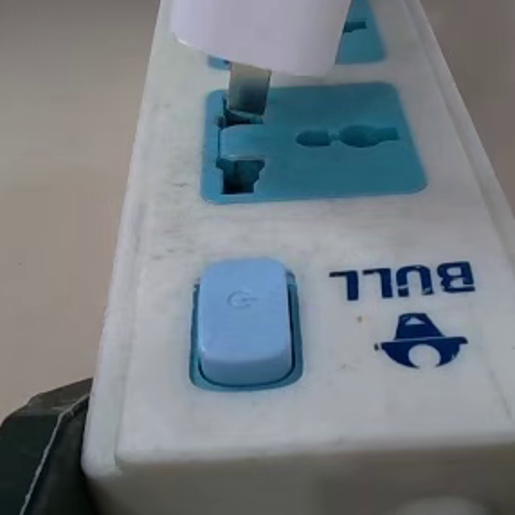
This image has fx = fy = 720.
Operator: From this photo, how wide is the blue rocker switch at x=242, y=294?
Robot: 1.0 centimetres.
Operator: Checking: how far is the power strip at x=339, y=379 from my camera right now?
(A) 7.6 centimetres
(B) 5.2 centimetres
(C) 2.4 centimetres
(D) 3.5 centimetres
Robot: A
